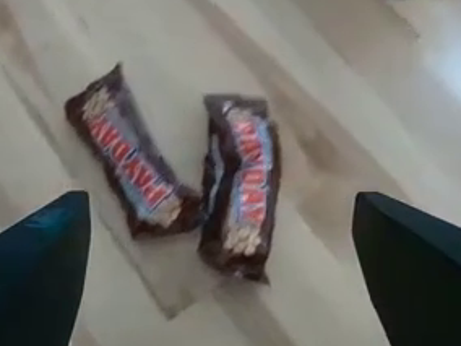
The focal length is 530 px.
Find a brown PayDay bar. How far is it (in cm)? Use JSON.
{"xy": [158, 198], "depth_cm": 25.0}
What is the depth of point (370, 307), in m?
0.262
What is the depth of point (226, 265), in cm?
24.5
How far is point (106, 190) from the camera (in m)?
0.272
